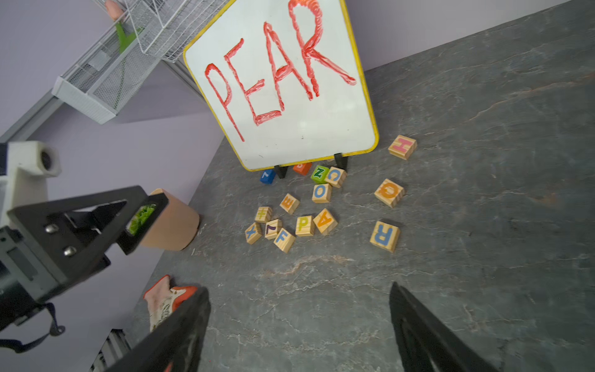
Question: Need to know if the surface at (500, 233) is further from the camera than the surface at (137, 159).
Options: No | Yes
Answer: No

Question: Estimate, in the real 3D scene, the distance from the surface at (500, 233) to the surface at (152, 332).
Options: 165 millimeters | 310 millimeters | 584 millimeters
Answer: 310 millimeters

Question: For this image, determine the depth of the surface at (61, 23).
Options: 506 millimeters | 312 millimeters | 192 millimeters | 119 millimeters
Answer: 506 millimeters

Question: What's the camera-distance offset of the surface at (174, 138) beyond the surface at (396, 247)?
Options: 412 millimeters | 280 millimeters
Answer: 412 millimeters

